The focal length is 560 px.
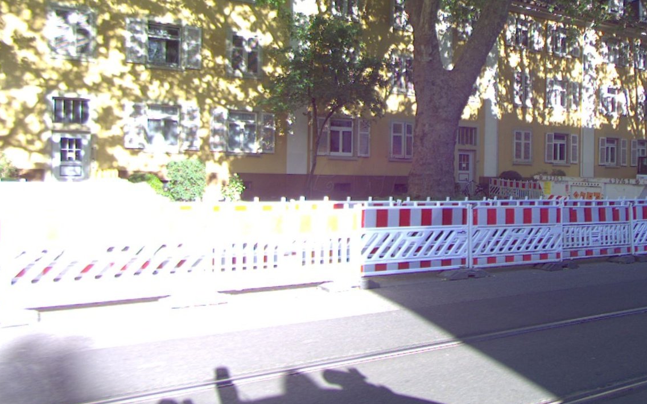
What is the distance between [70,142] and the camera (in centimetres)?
2007

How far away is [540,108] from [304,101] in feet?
46.6

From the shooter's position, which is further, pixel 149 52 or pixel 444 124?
pixel 149 52

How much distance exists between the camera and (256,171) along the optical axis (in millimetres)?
22749

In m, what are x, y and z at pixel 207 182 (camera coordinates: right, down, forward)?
(-4.43, -0.74, 21.94)

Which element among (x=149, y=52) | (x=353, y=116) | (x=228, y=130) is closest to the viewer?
(x=149, y=52)

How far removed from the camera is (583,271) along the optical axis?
8456mm

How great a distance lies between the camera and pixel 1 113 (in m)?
18.9

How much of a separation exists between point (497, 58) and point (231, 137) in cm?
1460

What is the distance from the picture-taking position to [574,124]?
31.1m

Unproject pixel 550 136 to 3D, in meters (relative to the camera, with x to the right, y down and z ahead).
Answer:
(12.71, -3.48, 30.39)

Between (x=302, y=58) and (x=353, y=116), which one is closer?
(x=302, y=58)

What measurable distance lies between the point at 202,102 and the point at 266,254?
13.9m

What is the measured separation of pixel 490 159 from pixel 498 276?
69.3 ft

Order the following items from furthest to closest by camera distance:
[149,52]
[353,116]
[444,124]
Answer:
[353,116]
[149,52]
[444,124]

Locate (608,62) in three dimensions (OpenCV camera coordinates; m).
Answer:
(17.12, -8.04, 32.13)

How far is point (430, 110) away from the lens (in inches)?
485

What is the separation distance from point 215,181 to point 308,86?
540cm

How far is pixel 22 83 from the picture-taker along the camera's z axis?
19067 mm

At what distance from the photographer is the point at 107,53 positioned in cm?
2014

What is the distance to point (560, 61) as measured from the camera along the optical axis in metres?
30.4

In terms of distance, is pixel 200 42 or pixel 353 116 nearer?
pixel 200 42

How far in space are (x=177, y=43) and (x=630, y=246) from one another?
16.9 metres
